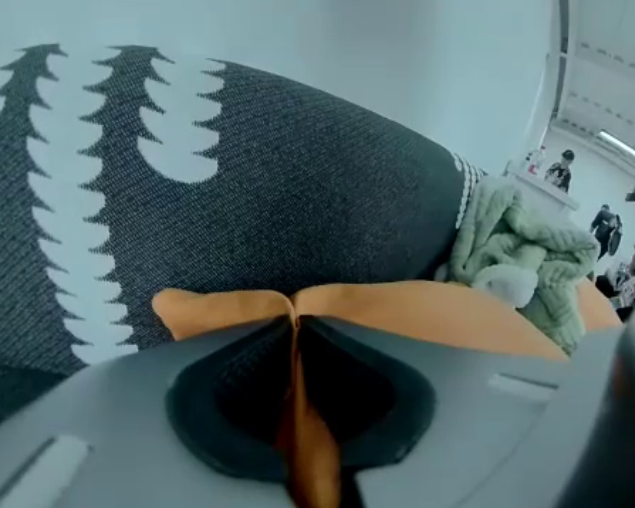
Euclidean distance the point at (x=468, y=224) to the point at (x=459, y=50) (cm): 37
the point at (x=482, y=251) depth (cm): 43
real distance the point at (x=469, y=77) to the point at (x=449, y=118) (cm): 12
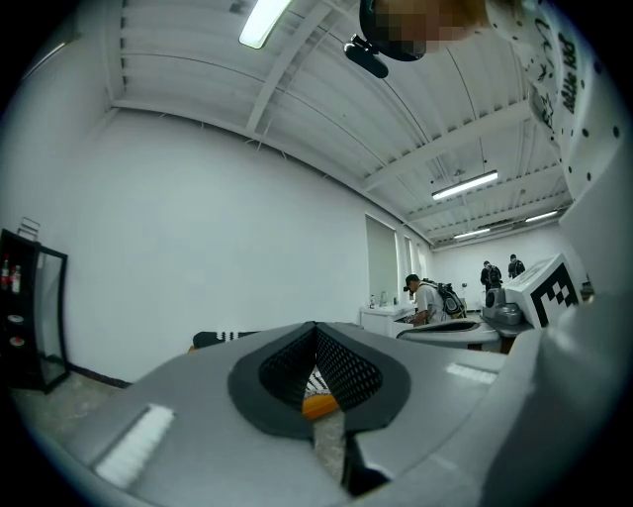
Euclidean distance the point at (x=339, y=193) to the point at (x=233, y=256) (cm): 176
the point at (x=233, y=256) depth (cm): 120
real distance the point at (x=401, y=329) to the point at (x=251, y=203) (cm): 220
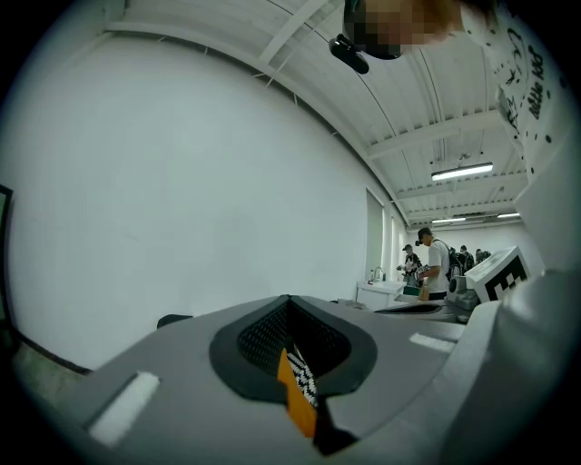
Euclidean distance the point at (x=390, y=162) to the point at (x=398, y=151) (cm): 29
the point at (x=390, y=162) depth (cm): 198
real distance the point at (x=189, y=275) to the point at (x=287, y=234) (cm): 68
